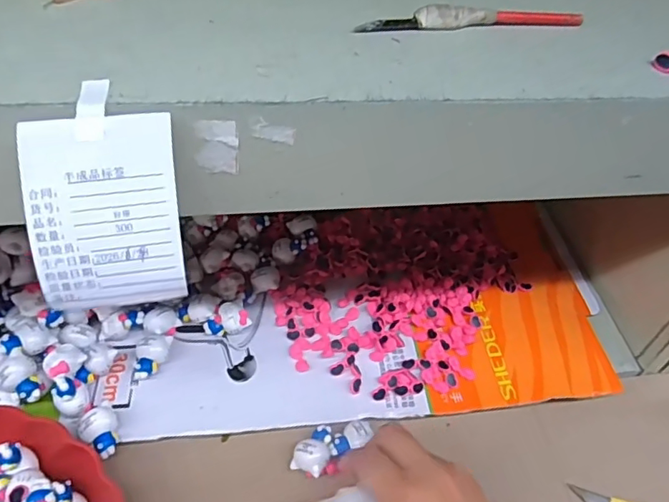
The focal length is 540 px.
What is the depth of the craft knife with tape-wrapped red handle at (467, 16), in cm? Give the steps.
Edge pixels: (360, 24), (582, 20)
Physical size: about 11.1 cm
Apparent size = sqrt((582 - 360)^2 + (24 - 20)^2) = 222 px
Distance = focal length * physical size / apparent size = 540 * 11.1 / 222 = 27.0 cm
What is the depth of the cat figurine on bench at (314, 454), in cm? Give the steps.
Edge pixels: (327, 425), (310, 476)
Physical size: about 3.8 cm
Apparent size = sqrt((327 - 310)^2 + (476 - 425)^2) = 54 px
Distance = focal length * physical size / apparent size = 540 * 3.8 / 54 = 38.0 cm
